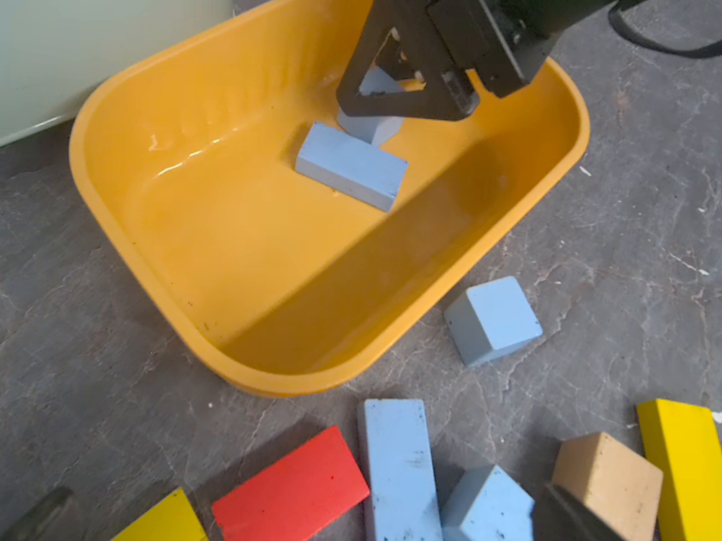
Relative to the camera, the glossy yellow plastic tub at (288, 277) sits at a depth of 10.0 inches.
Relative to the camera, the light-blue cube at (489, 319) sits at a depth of 9.1 inches.
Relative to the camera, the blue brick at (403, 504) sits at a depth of 7.9 inches.
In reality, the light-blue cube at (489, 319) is 1.6 inches wide.
